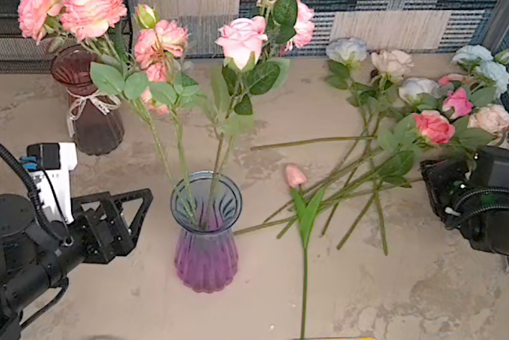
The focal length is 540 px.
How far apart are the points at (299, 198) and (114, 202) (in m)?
0.476
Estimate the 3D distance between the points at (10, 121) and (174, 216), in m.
0.553
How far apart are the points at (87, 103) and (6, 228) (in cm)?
47.6
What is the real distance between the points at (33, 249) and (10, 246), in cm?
3.3
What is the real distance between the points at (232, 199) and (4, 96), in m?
0.647
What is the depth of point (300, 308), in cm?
88.2
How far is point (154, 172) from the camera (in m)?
1.049
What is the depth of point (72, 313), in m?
0.874
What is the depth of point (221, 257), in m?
0.937
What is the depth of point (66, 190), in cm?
60.2
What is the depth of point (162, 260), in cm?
92.2
